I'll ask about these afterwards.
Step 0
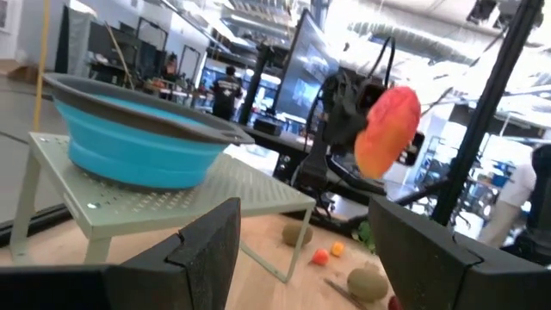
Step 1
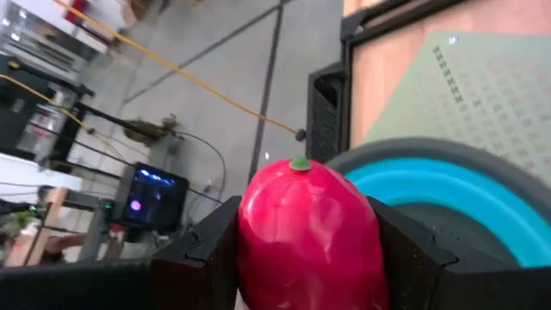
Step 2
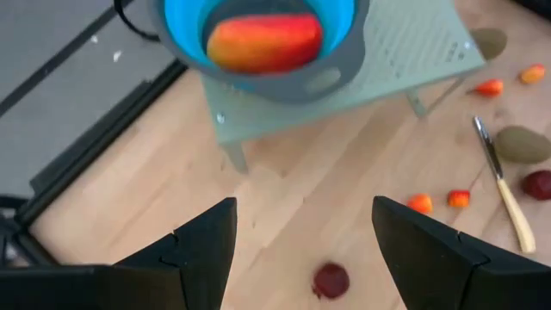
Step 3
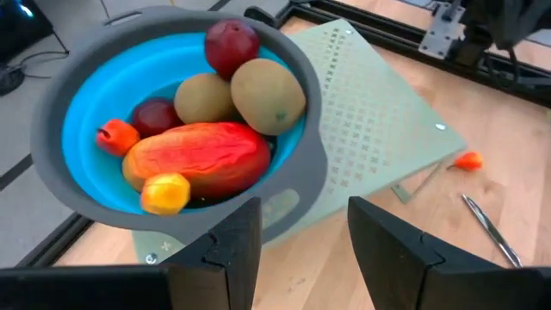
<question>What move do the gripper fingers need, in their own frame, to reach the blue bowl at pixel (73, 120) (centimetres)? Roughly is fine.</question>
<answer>left by 17 cm, then up by 1 cm, then forward by 11 cm</answer>
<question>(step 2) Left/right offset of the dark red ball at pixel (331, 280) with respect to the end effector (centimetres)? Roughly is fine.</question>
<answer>right by 6 cm</answer>
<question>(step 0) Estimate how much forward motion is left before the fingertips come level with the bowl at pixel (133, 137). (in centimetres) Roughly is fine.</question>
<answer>13 cm</answer>
